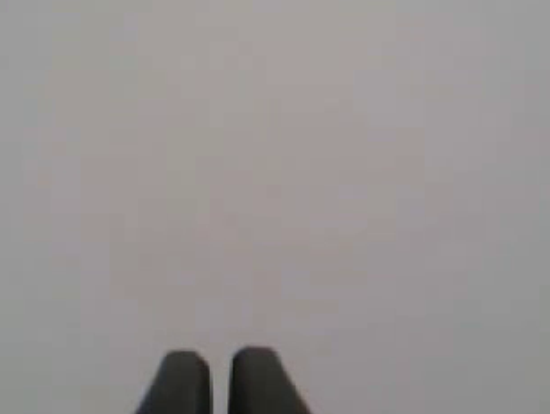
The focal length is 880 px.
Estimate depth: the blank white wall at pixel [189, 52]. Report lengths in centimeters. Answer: The blank white wall at pixel [189, 52] is at a depth of 33.4 cm.
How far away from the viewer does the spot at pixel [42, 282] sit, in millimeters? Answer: The depth of the spot at pixel [42, 282] is 322 mm.
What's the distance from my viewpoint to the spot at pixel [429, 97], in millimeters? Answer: Seen from the camera, the spot at pixel [429, 97] lies at a depth of 365 mm.
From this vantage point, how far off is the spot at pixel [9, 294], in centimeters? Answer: The spot at pixel [9, 294] appears at a camera distance of 32.1 cm.
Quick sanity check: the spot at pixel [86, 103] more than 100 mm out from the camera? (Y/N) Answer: Y
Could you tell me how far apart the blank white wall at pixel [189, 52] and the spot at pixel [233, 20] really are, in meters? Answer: distance from the blank white wall at pixel [189, 52] to the spot at pixel [233, 20] is roughly 0.022 m
